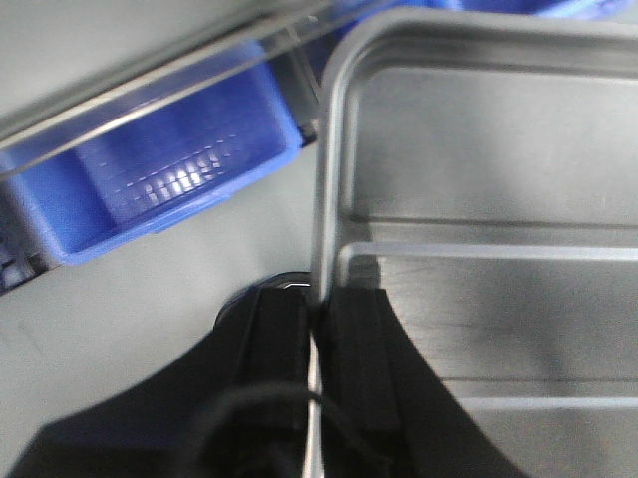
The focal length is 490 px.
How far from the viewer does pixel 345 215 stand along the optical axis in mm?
133

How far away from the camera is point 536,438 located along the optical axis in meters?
0.154

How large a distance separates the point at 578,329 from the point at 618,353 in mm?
16

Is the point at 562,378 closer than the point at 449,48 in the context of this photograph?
No

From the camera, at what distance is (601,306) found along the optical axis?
14.4 cm

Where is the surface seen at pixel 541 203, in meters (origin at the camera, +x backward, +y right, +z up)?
(-0.137, 0.065, 0.003)

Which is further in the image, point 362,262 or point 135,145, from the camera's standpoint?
point 135,145

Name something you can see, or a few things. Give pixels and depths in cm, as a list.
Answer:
- smaller blue bin (159,178): 82.7 cm

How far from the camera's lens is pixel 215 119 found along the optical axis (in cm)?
77.5

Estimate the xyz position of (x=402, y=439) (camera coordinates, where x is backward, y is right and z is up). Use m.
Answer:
(-0.065, 0.013, -0.029)

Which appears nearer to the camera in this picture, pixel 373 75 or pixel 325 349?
pixel 325 349

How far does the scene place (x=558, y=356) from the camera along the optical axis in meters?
0.147

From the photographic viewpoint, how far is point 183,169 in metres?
0.823

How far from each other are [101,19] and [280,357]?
0.483ft

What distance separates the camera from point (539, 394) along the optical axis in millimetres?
149

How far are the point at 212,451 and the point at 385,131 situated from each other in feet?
0.299

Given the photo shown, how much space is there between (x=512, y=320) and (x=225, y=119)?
2.225ft

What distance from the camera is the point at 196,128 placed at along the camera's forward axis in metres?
0.787
